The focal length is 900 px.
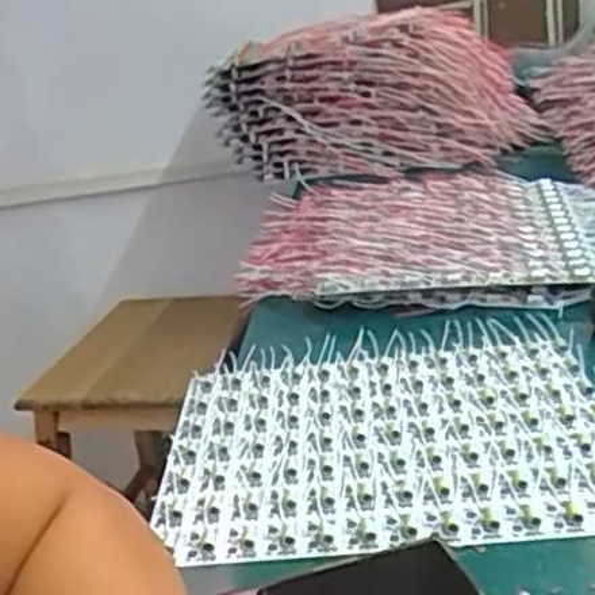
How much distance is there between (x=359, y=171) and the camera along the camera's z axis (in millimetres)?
1197

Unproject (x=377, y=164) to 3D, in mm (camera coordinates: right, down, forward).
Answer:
(105, -172, 1188)

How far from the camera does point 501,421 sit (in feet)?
1.920

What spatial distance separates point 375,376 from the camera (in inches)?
26.32

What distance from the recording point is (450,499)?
513 mm

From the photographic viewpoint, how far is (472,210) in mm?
926

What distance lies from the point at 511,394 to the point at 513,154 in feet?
2.062

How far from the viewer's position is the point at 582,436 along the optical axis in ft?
1.832

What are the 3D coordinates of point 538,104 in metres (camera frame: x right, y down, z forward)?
(0.310, -0.245, 1.172)

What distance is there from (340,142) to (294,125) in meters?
0.066

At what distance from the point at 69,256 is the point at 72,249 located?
0.013m

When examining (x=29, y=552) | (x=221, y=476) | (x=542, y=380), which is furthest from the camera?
(x=542, y=380)

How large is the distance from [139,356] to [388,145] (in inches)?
17.73

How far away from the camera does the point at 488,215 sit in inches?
35.47

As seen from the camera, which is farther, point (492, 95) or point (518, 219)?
point (492, 95)

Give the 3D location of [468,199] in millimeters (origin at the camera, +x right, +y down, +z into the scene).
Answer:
(178, -101, 945)

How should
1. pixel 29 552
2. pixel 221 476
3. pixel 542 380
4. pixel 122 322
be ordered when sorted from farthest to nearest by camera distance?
pixel 122 322 → pixel 542 380 → pixel 221 476 → pixel 29 552

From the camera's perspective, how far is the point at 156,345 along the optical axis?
1286mm

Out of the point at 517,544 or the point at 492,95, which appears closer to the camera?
the point at 517,544

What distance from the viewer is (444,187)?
1.005 meters

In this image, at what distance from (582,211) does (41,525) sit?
726 mm

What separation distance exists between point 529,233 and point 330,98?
1.385 ft

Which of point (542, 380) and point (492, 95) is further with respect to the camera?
point (492, 95)
